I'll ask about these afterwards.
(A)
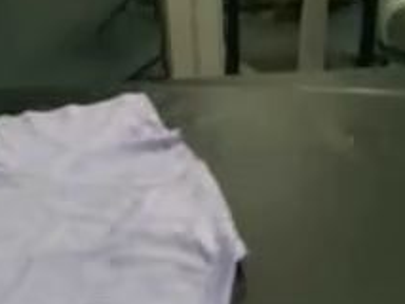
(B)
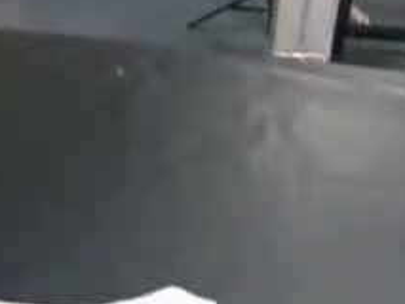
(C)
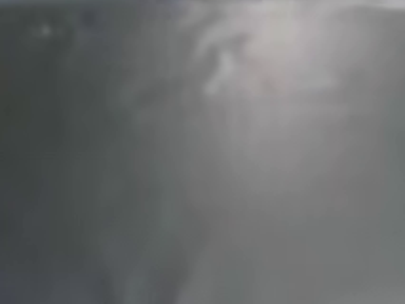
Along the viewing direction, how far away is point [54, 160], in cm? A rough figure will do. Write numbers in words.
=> Thirty-three centimetres.
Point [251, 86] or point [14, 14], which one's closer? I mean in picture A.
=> Point [251, 86].
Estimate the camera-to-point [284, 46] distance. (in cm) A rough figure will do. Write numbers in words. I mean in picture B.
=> One hundred thirty-one centimetres.
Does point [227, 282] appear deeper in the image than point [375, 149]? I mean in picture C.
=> No.
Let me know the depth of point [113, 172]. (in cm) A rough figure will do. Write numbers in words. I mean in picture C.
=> Thirty-two centimetres.
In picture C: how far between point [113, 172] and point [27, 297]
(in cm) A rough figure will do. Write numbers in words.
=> Nine centimetres.
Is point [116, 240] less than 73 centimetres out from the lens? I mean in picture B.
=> Yes.
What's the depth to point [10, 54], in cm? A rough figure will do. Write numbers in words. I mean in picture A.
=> Three hundred three centimetres.
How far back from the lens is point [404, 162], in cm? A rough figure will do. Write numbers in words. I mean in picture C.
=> Thirty-two centimetres.
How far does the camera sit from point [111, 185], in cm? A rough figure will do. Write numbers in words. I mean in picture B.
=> Forty-one centimetres.
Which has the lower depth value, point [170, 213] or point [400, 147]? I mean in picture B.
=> Point [170, 213].
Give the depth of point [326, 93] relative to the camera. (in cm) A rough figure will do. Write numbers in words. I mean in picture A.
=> Fifty-nine centimetres.
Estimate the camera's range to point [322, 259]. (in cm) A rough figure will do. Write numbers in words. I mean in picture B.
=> Thirty-seven centimetres.
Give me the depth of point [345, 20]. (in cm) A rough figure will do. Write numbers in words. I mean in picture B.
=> Two hundred seventeen centimetres.
